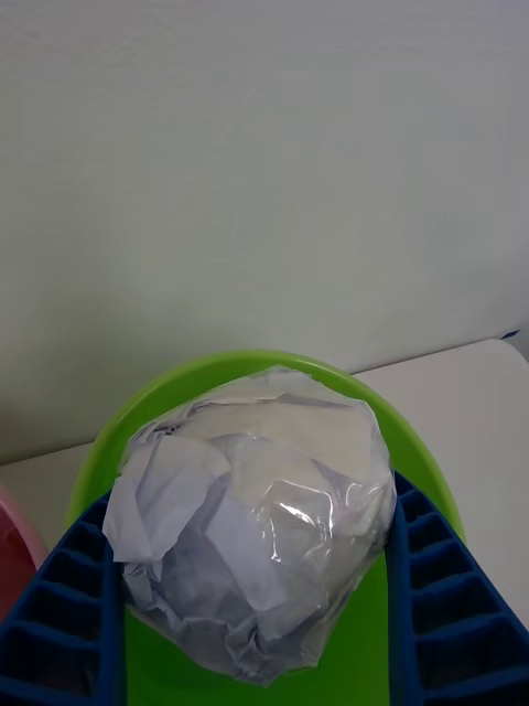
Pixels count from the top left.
How much extra depth does the point at x=450, y=139 have over the point at x=248, y=35?

0.09 m

I want to know how far the trash @ x=256, y=519 is from the camera.

0.09 m

Which has the larger depth value, the point at x=313, y=333 or the point at x=164, y=253?

the point at x=313, y=333

Can you tell how much farther the camera is from the point at x=126, y=124 than from the point at x=269, y=566?

0.09 m

How far into the scene is the point at x=209, y=200, counting from the camera?

0.22 m

